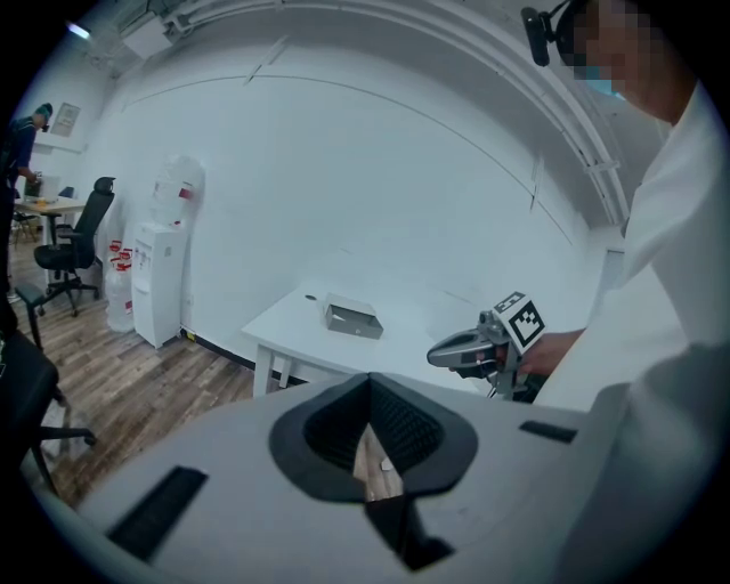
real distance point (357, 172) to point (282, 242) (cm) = 60.3
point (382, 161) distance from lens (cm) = 89.1
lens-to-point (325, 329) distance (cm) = 65.4
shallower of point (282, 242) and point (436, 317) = point (282, 242)
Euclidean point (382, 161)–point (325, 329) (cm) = 99.3
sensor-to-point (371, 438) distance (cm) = 93.7
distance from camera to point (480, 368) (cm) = 24.7
